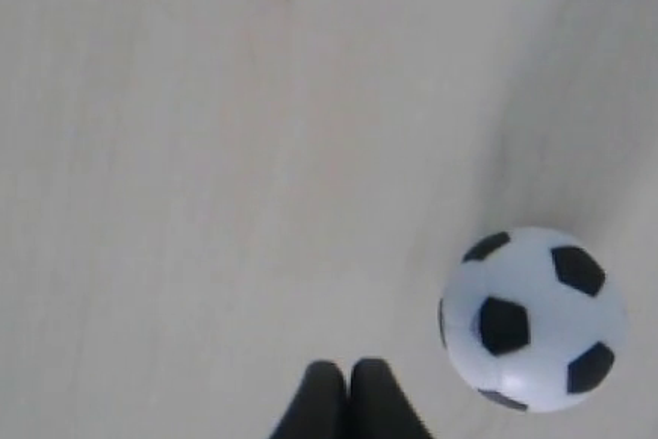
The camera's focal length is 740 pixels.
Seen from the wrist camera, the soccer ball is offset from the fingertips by 31mm to the right.
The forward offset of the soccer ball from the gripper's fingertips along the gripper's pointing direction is 12mm.
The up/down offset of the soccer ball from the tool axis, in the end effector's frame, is 12mm up.
